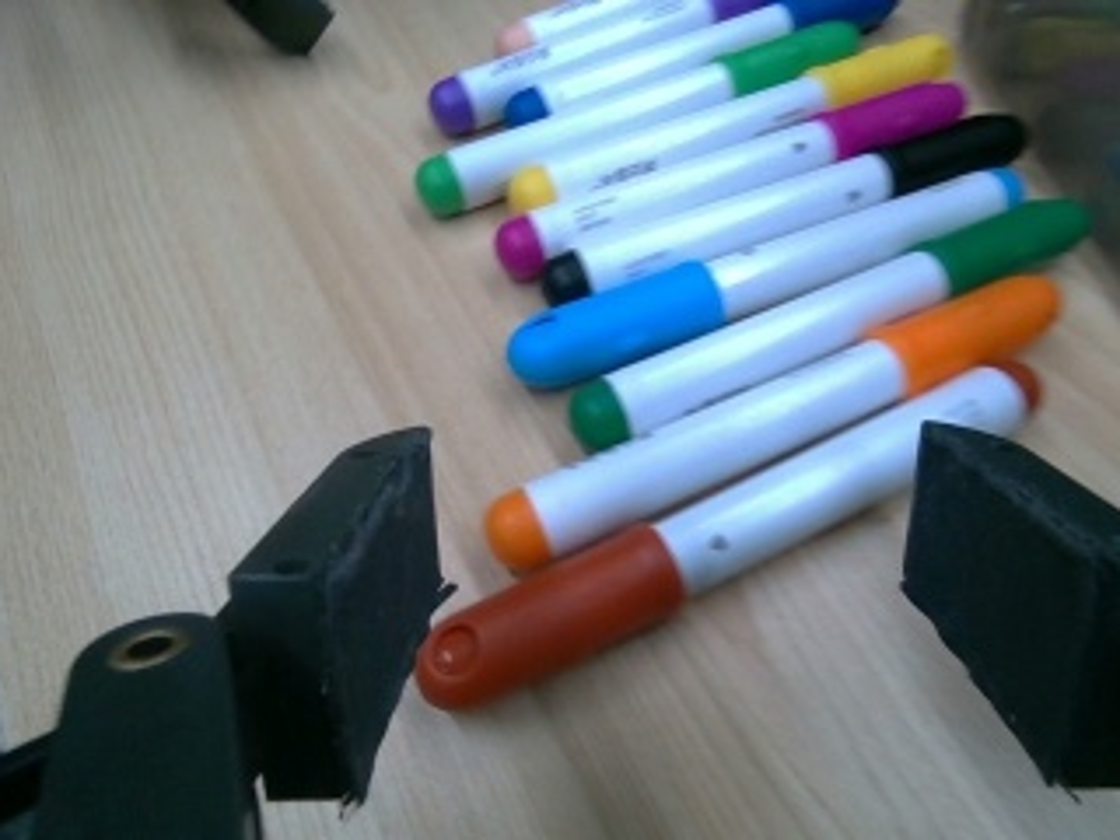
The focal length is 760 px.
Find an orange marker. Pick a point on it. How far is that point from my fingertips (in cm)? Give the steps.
Where the fingertips would meet: at (671, 464), depth ≈ 11.2 cm
Orange marker: at (631, 481), depth ≈ 14.3 cm
Ahead = object depth - fingertip depth = 14.3 - 11.2 = 3.1 cm
Right of the fingertips ≈ -0.5 cm
Down from the fingertips ≈ 0.5 cm
Total distance = sqrt(ahead^2 + right^2 + down^2) = sqrt(3.1^2 + (-0.5)^2 + 0.5^2) = 3.2 cm
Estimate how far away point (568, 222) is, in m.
0.18
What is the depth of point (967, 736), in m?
0.13
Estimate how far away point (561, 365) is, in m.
0.16
